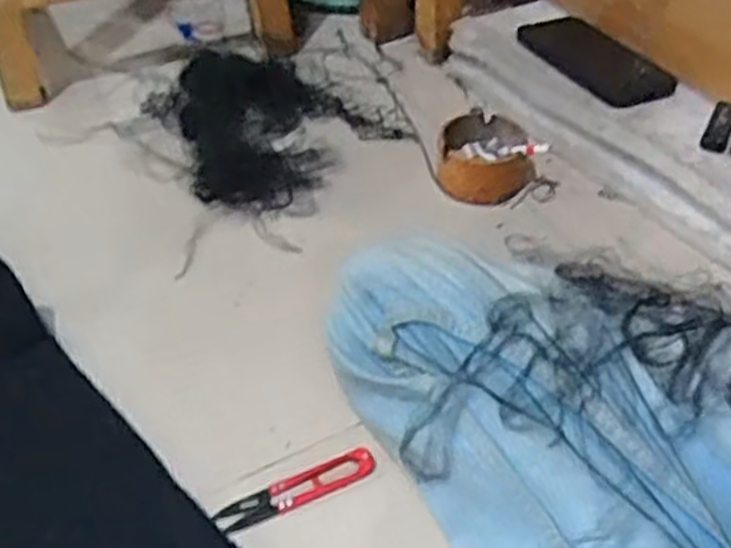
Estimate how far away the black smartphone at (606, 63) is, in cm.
82.2
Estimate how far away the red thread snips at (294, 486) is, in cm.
55.1
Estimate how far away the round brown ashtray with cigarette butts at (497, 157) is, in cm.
78.0
